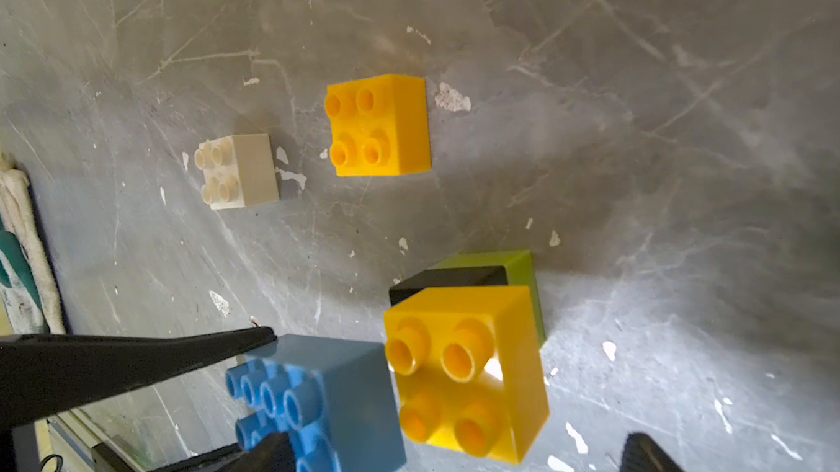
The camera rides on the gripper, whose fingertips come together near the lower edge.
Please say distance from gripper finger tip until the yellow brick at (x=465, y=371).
2.1 centimetres
